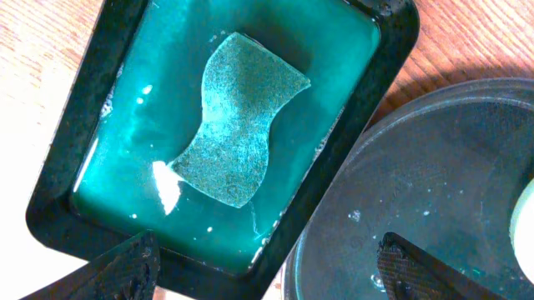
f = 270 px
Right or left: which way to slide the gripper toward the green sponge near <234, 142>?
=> Easy: left.
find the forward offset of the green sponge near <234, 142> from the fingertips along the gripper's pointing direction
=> It's 0.129 meters.
